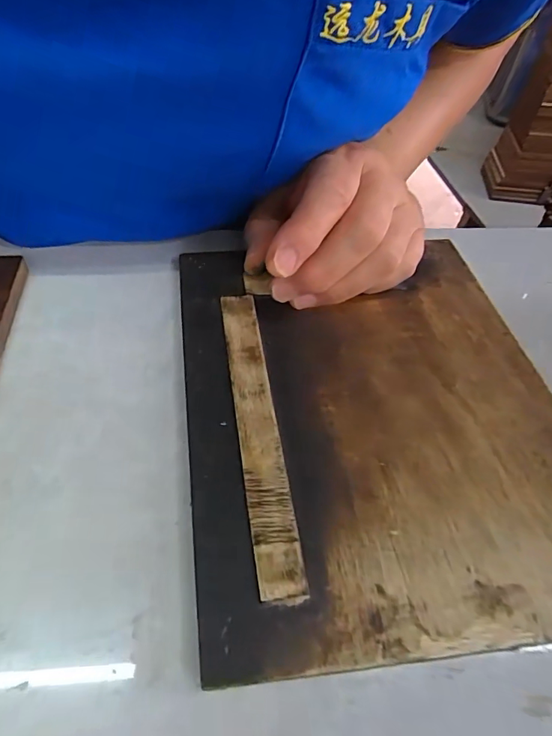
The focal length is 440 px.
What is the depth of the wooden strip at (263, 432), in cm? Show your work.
Edges: (240, 297), (285, 604)
Physical size: about 12.9 cm
Size in the image = sqrt((285 - 240)^2 + (604 - 297)^2) = 310 px
Depth = focal length * physical size / size in the image = 440 * 12.9 / 310 = 18.3 cm
